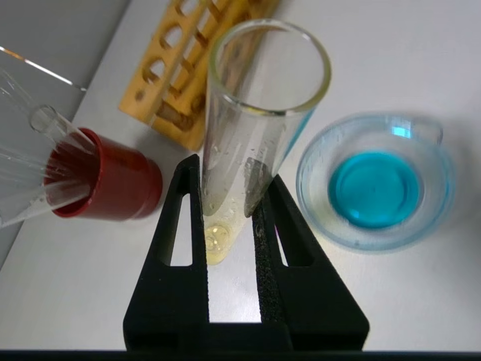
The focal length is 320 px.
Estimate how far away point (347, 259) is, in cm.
24.0
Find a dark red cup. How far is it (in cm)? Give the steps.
Pixel: (122, 174)
Edges: (47, 171), (161, 177)
Span in pixels = √((161 − 47)² + (177 − 171)²) = 114 px
Real span ≈ 11.0 cm
Distance = focal length × real span ÷ span in pixels = 320 × 11.0 ÷ 114 = 30.9 cm
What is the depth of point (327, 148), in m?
0.260
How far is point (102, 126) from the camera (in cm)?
41.5
